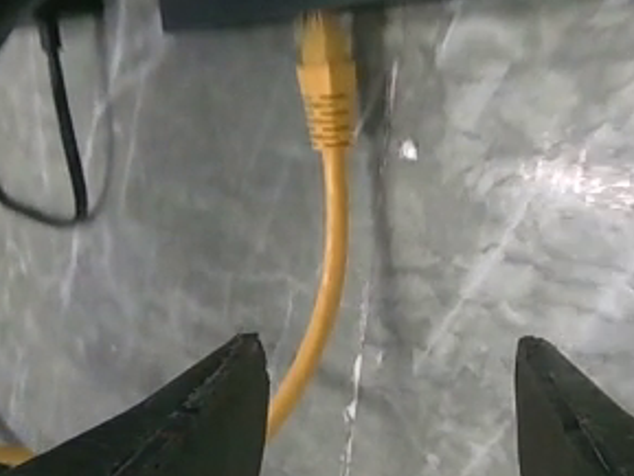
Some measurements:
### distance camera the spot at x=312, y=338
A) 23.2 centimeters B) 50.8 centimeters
A)

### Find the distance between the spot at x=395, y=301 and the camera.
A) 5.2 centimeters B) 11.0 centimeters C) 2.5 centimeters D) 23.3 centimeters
D)

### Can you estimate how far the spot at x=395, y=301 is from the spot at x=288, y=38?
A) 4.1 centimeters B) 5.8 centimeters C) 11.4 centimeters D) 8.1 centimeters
D)

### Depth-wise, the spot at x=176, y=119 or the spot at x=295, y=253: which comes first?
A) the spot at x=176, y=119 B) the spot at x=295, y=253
B)

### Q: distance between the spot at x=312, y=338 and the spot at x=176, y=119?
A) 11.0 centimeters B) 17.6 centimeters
A)

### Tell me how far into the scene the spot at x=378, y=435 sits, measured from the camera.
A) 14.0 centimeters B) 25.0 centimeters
B)

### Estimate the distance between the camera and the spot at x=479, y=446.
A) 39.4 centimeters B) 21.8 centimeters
B)

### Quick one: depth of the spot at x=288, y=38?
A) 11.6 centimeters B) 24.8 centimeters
B)

